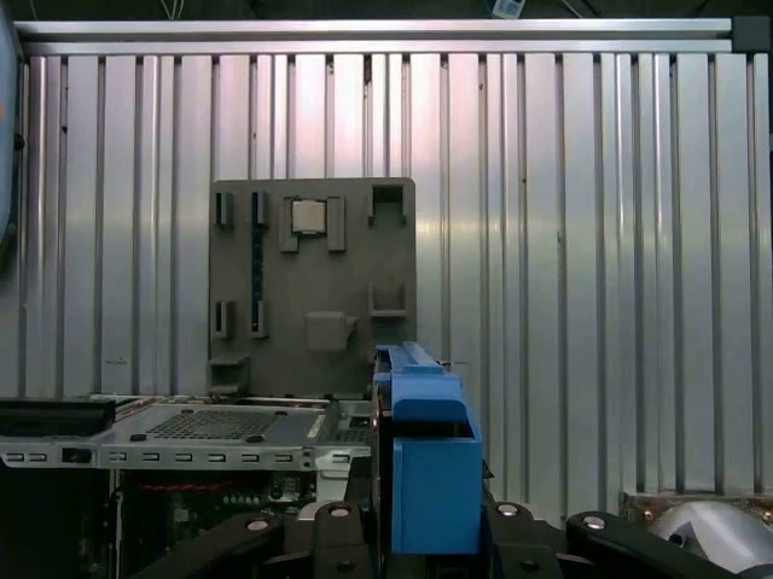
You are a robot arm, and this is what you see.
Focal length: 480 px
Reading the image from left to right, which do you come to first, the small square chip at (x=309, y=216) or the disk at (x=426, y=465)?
The small square chip.
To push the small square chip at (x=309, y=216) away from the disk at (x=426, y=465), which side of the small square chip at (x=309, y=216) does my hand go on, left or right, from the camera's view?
Right.
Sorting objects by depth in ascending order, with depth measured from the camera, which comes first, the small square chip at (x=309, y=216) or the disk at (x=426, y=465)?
The disk.
